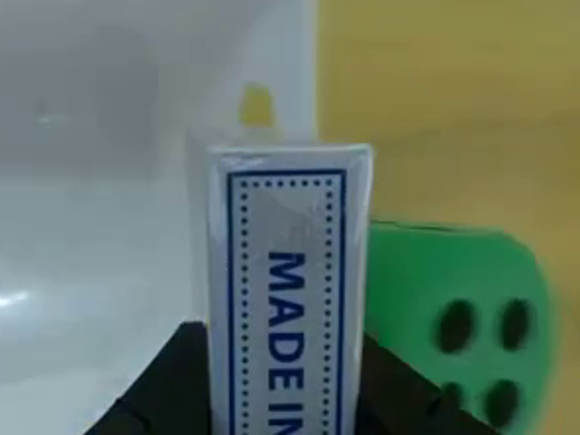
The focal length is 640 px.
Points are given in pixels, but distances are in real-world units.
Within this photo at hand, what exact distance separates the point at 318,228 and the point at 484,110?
0.862 feet

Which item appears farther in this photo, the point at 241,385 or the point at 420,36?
the point at 420,36

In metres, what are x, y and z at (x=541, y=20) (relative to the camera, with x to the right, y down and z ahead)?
(0.120, -0.095, 0.330)

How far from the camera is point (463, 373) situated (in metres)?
0.195

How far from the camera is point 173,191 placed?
21.8cm

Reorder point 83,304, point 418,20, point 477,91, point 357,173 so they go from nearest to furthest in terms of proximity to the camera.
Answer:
point 357,173 < point 83,304 < point 418,20 < point 477,91

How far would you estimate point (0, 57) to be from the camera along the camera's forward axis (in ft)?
0.602

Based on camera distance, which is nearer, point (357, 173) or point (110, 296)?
point (357, 173)

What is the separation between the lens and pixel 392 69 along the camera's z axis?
277mm

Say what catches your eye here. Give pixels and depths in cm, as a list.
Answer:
- card (287,347): 7.1 cm

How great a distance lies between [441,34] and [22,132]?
0.188m

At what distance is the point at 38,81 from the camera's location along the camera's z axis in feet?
0.625

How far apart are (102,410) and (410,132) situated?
17.2 centimetres

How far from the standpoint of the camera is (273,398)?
7.2 cm

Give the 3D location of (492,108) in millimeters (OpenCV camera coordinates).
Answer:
(93, -51, 316)

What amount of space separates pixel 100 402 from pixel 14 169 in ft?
0.279

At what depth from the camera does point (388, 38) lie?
275mm

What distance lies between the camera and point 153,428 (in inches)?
2.62
